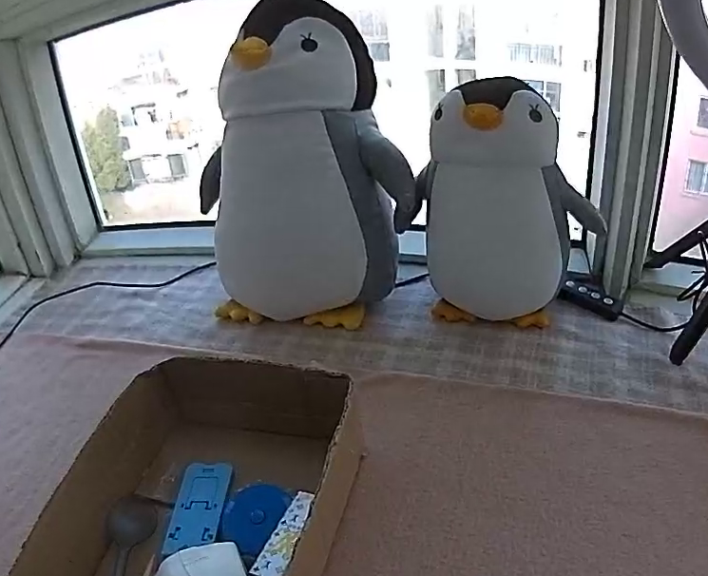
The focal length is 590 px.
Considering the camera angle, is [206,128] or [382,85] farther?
[206,128]

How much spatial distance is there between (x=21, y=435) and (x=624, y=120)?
602 mm

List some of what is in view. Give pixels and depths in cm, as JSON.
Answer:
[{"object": "open cardboard box", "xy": [339, 457], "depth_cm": 33.7}]

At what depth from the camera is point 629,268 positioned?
1.687 feet

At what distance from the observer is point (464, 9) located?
497 mm

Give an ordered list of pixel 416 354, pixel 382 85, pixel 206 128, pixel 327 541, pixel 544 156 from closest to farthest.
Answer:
pixel 327 541 < pixel 544 156 < pixel 416 354 < pixel 382 85 < pixel 206 128

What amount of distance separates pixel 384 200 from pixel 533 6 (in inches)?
8.98

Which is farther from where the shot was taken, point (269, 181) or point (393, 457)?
point (269, 181)

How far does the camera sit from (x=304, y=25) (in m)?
0.462

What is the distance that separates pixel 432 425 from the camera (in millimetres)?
417

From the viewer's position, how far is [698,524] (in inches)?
12.11

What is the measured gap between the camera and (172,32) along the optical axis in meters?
0.606

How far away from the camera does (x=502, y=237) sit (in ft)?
1.543

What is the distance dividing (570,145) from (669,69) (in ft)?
0.431

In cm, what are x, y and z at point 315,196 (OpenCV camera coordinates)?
(-3.4, -7.9, 49.9)

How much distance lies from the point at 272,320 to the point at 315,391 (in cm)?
18.6

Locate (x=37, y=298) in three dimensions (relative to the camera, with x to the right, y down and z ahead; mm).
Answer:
(-418, -9, 701)

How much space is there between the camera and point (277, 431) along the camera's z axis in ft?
1.387
